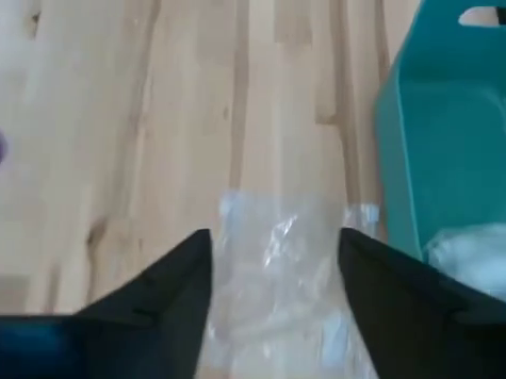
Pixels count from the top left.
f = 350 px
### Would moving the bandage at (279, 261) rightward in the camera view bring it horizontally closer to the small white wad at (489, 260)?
Yes

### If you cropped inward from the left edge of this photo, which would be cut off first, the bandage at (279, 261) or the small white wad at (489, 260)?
The bandage

